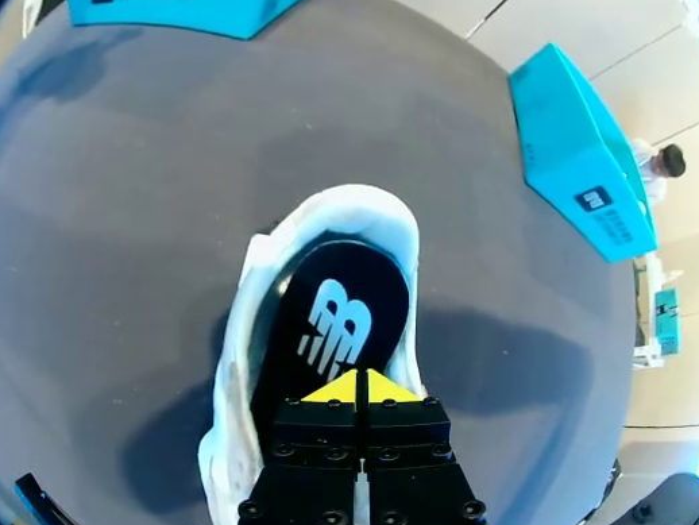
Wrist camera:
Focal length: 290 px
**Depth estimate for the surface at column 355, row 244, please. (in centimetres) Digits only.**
11.3

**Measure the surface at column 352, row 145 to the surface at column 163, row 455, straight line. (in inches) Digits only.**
12.0

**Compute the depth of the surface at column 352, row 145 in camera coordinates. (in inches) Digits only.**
9.7

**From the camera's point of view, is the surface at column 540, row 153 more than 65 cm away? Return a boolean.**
False

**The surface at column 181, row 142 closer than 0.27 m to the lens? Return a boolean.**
True

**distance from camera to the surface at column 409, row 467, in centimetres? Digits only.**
5.9

